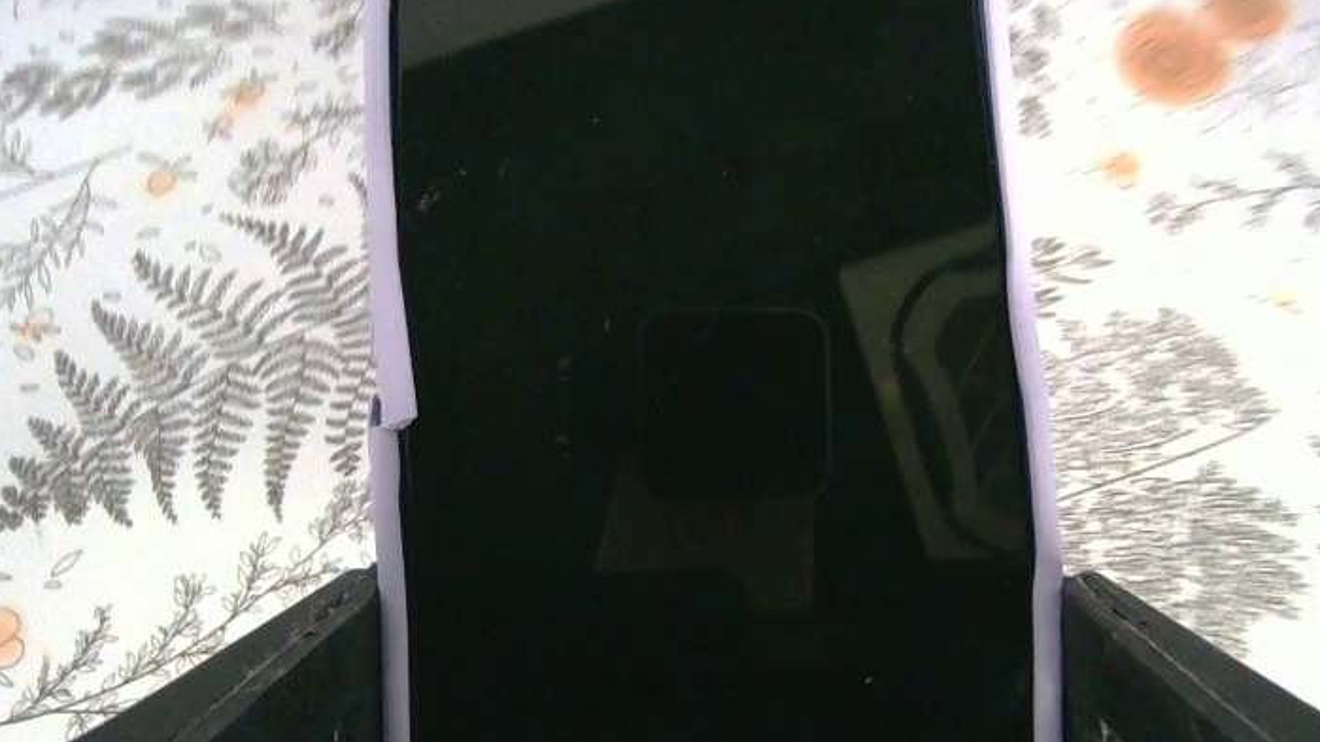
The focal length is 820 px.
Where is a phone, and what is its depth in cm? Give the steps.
Position in the image: (716, 525)
Edges: (375, 337), (1031, 323)
Apparent size = sqrt((1031 - 375)**2 + (337 - 323)**2) = 656 px
Actual size ~ 7.0 cm
Depth = focal length * actual size / apparent size = 820 * 7.0 / 656 = 8.8 cm
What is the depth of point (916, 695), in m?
0.086
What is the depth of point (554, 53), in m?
0.089
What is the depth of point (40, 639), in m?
0.225
